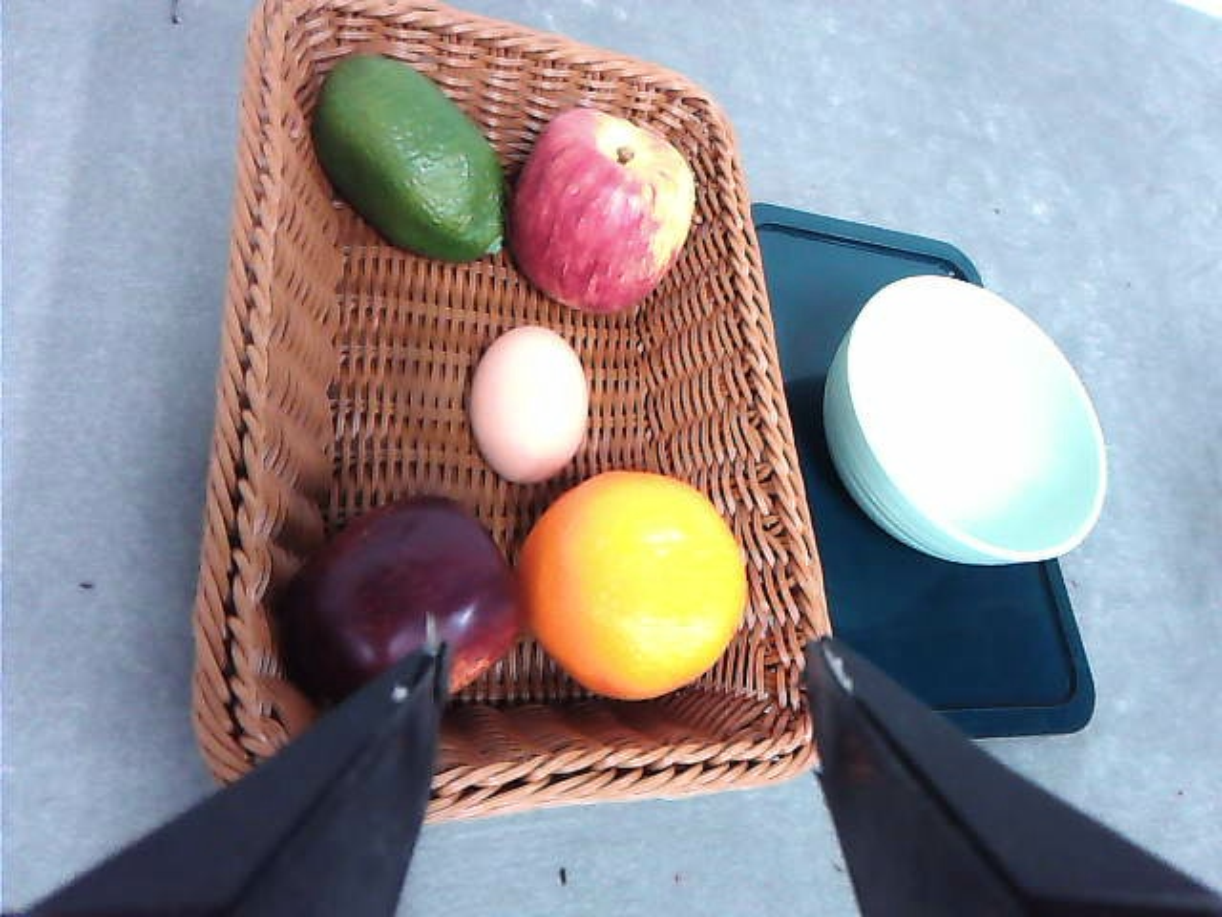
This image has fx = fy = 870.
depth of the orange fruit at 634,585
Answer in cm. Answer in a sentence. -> The camera is 27.1 centimetres from the orange fruit at 634,585.
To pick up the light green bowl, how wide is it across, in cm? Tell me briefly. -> About 13.5 centimetres, judging by the image.
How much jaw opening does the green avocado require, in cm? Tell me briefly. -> 5.4 centimetres
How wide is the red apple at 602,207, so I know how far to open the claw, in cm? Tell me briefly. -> About 6.6 centimetres.
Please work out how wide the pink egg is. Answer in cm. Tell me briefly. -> Just about 4.2 centimetres.
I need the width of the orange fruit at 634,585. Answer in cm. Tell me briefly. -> Best guess: 7.3 centimetres.
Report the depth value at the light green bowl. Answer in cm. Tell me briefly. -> Close to 44.1 centimetres.
